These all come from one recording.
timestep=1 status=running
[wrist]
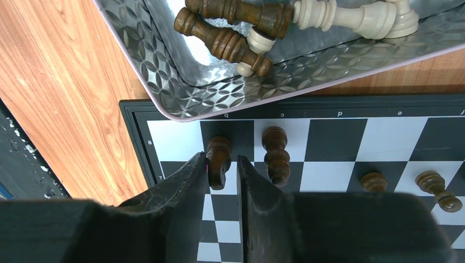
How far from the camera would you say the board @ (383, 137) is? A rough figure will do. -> ~6 inches
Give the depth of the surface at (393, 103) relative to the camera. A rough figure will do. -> ~5 inches
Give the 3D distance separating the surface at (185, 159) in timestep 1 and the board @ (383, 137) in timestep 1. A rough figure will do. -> ~5 inches
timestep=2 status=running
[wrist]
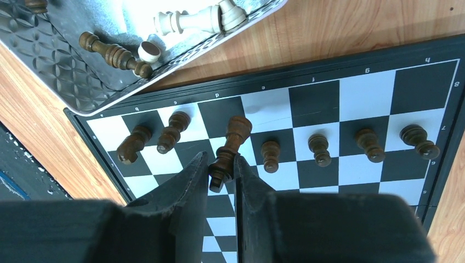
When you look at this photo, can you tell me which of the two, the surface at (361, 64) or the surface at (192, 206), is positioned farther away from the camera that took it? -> the surface at (361, 64)
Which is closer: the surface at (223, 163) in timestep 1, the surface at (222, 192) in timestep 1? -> the surface at (223, 163) in timestep 1
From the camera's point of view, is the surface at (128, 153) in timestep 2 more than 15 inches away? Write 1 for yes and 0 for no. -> 0
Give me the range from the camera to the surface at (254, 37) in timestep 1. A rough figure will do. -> ~5 inches
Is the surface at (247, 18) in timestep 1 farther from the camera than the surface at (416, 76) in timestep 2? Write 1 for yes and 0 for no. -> 0
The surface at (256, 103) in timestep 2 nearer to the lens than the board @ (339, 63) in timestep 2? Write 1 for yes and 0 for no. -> 0
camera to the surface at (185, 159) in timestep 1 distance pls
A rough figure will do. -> ~7 inches
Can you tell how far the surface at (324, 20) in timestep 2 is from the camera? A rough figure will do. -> ~6 inches
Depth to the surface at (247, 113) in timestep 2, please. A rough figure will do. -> ~7 inches
